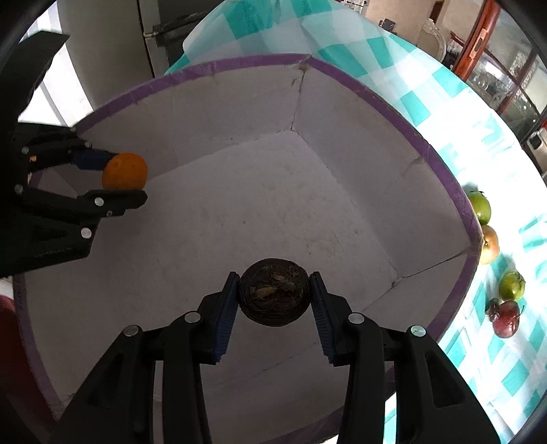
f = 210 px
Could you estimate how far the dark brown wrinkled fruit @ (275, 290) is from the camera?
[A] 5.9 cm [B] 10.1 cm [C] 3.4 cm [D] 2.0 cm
[B]
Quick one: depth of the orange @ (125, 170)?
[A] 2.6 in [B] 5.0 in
[B]
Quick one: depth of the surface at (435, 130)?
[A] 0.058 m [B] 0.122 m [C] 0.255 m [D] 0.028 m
[C]
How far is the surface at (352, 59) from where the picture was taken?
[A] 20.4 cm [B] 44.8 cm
[A]
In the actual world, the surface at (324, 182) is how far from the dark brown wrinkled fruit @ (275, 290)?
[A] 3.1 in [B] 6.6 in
[B]
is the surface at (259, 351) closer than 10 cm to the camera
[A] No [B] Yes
[A]
